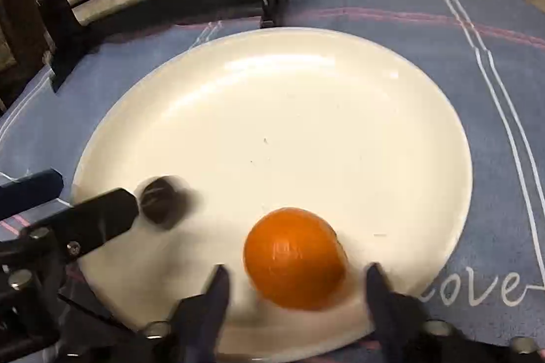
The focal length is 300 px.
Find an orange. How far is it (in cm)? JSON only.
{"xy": [295, 258], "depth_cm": 12.3}
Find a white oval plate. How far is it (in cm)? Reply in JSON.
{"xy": [284, 109], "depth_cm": 22.1}
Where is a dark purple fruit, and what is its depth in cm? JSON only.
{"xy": [163, 201], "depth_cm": 15.6}
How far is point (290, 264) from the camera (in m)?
0.122
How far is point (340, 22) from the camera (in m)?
0.285
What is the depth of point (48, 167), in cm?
22.5
